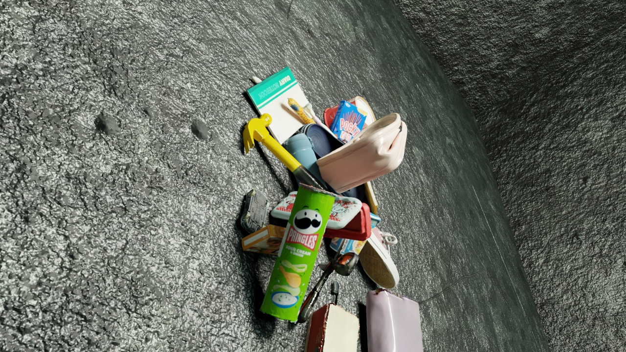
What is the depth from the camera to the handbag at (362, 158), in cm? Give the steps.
Edge pixels: (324, 181), (407, 126)
Actual size parallel to the image plane ~ 23.1 cm
Size in pixels = sqrt((407 - 324)**2 + (181 - 126)**2) = 100 px
Focal length ~ 450 px
Distance from the camera = focal length * actual size / size in pixels = 450 * 23.1 / 100 = 104.0 cm
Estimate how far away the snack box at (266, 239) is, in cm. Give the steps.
Edge pixels: (241, 239), (281, 239)
Actual size parallel to the image plane ~ 7.8 cm
Size in pixels = 281 - 241 = 40 px
Distance from the camera = focal length * actual size / size in pixels = 450 * 7.8 / 40 = 87.8 cm
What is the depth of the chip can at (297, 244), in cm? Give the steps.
Edge pixels: (317, 188), (277, 318)
Actual size parallel to the image plane ~ 23.8 cm
Size in pixels = sqrt((317 - 277)**2 + (318 - 188)**2) = 136 px
Distance from the camera = focal length * actual size / size in pixels = 450 * 23.8 / 136 = 78.8 cm
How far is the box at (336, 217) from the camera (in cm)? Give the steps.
Edge pixels: (271, 210), (371, 220)
Actual size parallel to the image plane ~ 19.9 cm
Size in pixels = sqrt((371 - 271)**2 + (220 - 210)**2) = 100 px
Distance from the camera = focal length * actual size / size in pixels = 450 * 19.9 / 100 = 89.5 cm
